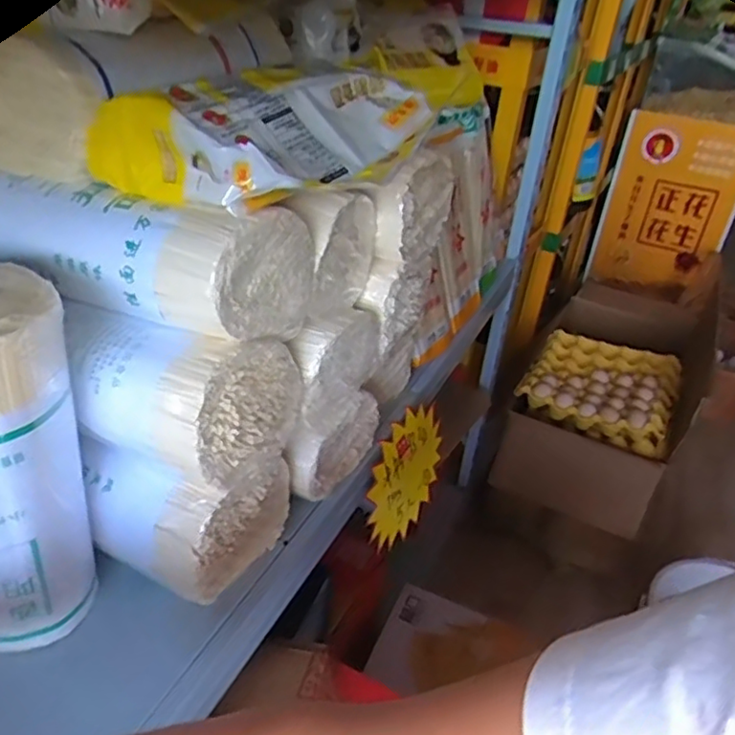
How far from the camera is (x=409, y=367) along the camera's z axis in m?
0.709

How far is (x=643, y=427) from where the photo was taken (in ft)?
3.792

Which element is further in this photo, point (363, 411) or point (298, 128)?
point (363, 411)

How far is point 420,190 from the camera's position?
554 millimetres

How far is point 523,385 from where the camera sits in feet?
4.249

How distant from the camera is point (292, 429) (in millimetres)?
506

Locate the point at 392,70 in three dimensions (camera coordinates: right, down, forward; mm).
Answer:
(28, -330, 695)

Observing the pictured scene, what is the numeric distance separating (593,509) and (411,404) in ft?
2.134

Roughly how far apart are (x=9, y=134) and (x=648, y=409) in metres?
1.107

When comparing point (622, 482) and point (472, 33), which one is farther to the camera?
point (622, 482)

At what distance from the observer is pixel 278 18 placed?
23.66 inches

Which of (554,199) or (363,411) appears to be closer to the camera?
(363,411)

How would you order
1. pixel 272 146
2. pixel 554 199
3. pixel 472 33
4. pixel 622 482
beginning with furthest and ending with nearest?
pixel 554 199
pixel 622 482
pixel 472 33
pixel 272 146

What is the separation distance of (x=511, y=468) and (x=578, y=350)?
1.041 feet

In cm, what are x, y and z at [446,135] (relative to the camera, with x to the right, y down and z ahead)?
(9.3, -27.2, 73.5)

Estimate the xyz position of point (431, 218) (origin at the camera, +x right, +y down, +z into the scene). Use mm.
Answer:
(60, -141, 595)

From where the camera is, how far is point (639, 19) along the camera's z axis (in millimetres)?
1348

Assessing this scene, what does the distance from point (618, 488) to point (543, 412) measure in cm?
20.4

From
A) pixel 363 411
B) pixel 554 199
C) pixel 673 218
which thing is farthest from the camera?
pixel 673 218

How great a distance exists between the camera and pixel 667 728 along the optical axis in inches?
6.43

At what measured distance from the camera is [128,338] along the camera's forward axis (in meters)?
0.431

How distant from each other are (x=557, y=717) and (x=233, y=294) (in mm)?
300

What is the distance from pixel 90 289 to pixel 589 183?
50.76 inches
